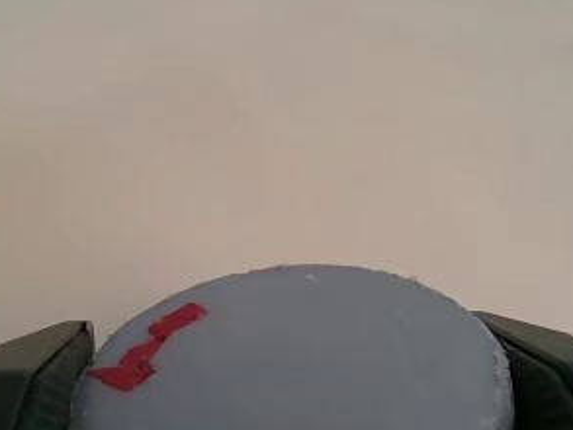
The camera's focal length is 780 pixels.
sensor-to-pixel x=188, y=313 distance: 0.094 m
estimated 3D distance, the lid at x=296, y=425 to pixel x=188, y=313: 0.024 m
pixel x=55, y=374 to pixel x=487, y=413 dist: 0.045 m
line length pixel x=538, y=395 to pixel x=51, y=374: 0.050 m
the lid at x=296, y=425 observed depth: 0.075 m
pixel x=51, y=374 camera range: 0.078 m
